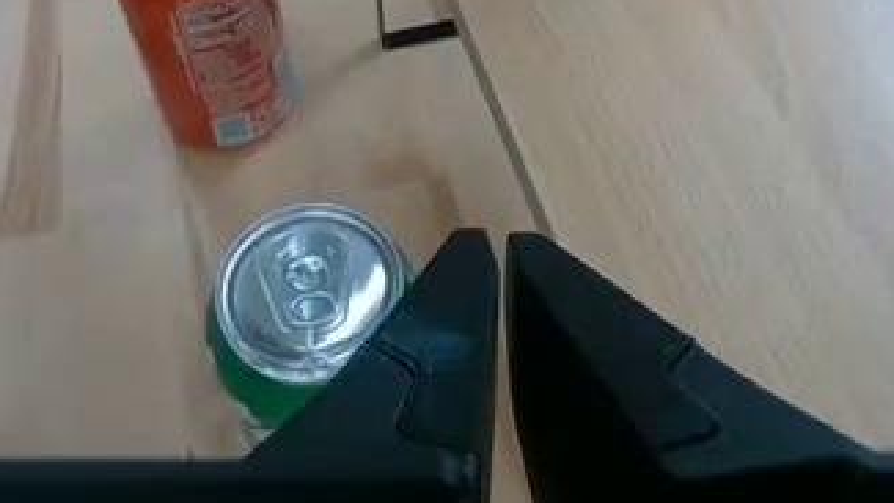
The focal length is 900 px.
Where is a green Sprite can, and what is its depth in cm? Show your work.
Location: (312, 270)
Edge pixels: (218, 373), (370, 221)
Apparent size = √((370 - 218)² + (373 - 221)²) = 215 px
True size ≈ 6.0 cm
Depth = focal length × true size / apparent size = 900 × 6.0 / 215 = 25.1 cm
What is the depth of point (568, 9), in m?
0.28
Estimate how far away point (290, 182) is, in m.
0.42
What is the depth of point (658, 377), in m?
0.07
